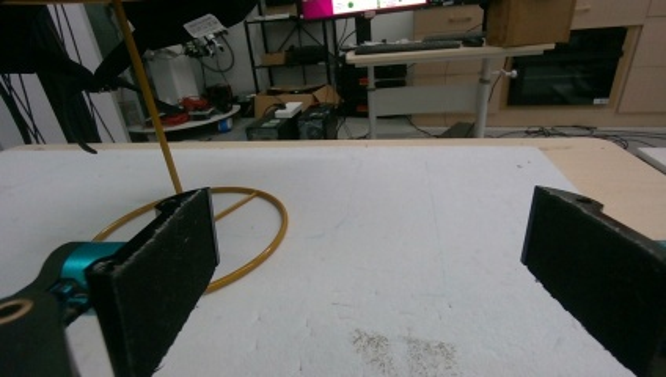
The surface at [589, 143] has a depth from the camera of 43.7 cm.
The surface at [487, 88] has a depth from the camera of 168.5 cm.
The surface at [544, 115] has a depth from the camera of 229.1 cm.
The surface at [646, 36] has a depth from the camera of 196.6 cm.
